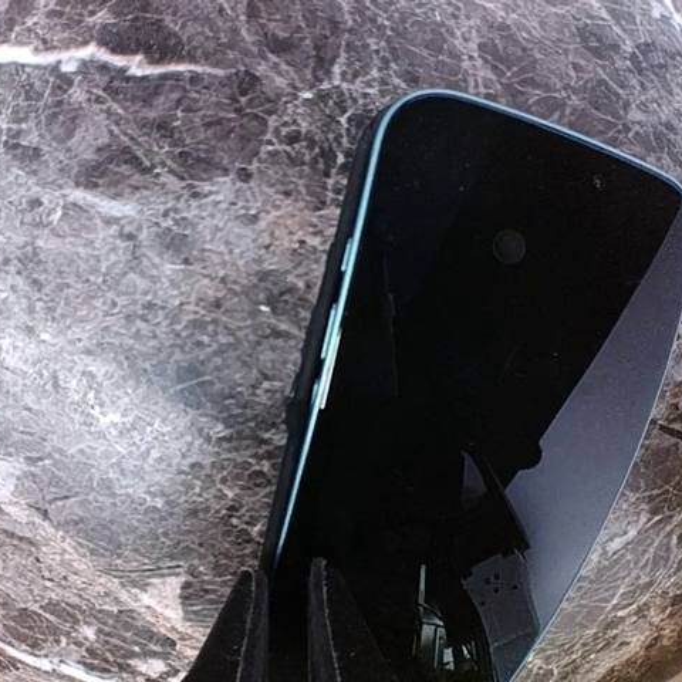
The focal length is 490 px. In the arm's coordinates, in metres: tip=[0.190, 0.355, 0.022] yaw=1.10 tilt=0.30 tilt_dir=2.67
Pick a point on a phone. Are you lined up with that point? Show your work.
Phone: pixel (496, 313)
Where the gripper would land: (288, 555)
Error right in the picture ≈ 0.042 m
Error up in the picture ≈ 0.057 m
Picture right, in the arm's axes = (cos(yaw), sin(yaw)) = (cos(1.10), sin(1.10)) = (0.454, 0.891)
Picture up, in the arm's axes = (-sin(yaw), cos(yaw)) = (-0.891, 0.454)
Move = error right × picture right + error up × picture up = 0.042 × (0.454, 0.891) + 0.057 × (-0.891, 0.454) = (-0.032, 0.063) m
Goal = tip + move = (0.190, 0.355) + (-0.032, 0.063) = (0.158, 0.418) m
Distance to move = √((-0.032)² + 0.063²) = 0.071 m
Lined up (within 0.02 m)? 0.071 ≥ 0.02, so no
